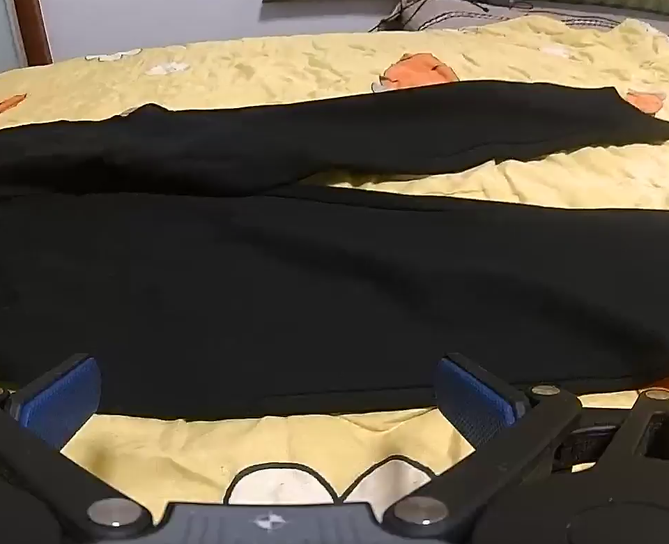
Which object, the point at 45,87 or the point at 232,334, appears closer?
the point at 232,334

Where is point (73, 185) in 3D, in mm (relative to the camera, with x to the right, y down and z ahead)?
(-200, -66, 360)

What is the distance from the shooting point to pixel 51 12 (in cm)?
139.1

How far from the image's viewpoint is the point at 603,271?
257 millimetres

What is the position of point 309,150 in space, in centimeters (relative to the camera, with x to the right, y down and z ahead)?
(-1.6, -8.1, 34.4)

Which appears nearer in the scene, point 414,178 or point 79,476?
point 79,476

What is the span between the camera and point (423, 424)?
19.7cm

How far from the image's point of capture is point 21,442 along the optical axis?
6.7cm

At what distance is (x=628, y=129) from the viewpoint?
15.73 inches

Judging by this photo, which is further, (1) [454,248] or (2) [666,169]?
(2) [666,169]

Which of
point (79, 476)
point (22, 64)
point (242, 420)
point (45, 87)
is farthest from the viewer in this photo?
point (22, 64)

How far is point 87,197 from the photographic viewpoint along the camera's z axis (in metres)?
0.33

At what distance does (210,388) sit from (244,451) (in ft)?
0.11

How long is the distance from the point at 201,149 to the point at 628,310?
29.4cm

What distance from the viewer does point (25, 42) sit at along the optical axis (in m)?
1.35

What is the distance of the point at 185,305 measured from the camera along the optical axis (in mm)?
229

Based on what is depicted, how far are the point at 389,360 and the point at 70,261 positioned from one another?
0.588ft

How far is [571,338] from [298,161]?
0.661ft

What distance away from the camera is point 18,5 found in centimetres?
128.4

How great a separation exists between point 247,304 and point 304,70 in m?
0.46

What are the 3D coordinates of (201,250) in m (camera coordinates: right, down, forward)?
(-0.069, -0.011, 0.263)

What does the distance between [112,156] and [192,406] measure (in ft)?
0.75

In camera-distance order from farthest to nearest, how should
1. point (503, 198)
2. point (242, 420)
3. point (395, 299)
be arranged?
point (503, 198) > point (395, 299) > point (242, 420)
